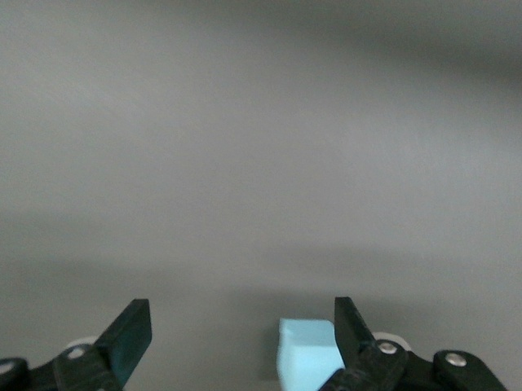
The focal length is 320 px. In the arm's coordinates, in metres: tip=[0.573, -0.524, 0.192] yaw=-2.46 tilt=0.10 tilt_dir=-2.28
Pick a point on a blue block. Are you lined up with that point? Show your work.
Blue block: at (309, 353)
Going straight down, the gripper lands at: (238, 241)
Offset right in the image ≈ 0.068 m
Offset up in the image ≈ -0.104 m
Image right, in the arm's axes = (cos(yaw), sin(yaw)) = (cos(-2.46), sin(-2.46)) = (-0.777, -0.630)
Image up, in the arm's axes = (-sin(yaw), cos(yaw)) = (0.630, -0.777)
Move = offset right * image right + offset up * image up = 0.068 * (-0.777, -0.630) + (-0.104) * (0.630, -0.777) = (-0.118, 0.038) m
Goal = tip + move = (0.573, -0.524) + (-0.118, 0.038) = (0.455, -0.486) m
Distance to move = sqrt((-0.118)^2 + 0.038^2) = 0.124 m
Lined up (within 0.02 m)? 0.124 >= 0.02, so no
